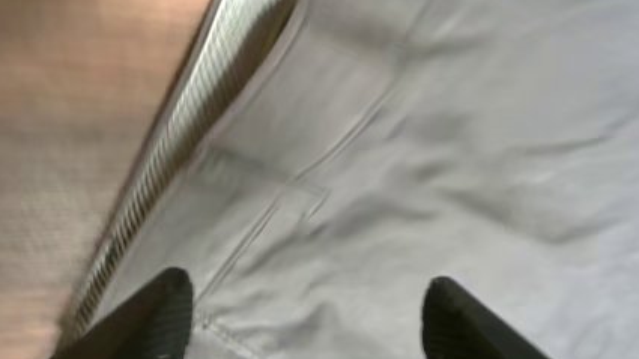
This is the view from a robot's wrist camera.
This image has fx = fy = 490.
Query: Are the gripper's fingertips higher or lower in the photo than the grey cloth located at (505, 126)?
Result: Lower.
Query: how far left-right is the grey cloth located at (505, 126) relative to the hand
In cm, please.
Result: Right by 8.0 cm.
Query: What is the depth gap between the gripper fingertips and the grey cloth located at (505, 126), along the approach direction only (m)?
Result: 0.107 m.
